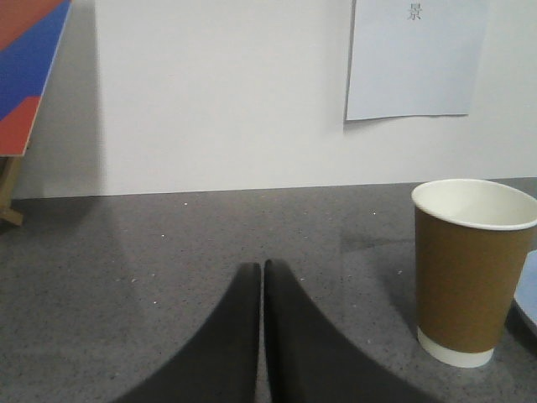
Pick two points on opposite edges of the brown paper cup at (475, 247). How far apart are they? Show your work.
Real size ~ 14.7 cm
Opposite edges: (473, 180), (481, 365)
Size in pixels = sqrt((481 - 473)**2 + (365 - 180)**2) = 185 px
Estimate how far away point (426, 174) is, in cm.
71.2
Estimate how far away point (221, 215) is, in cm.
60.9
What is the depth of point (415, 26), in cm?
61.6
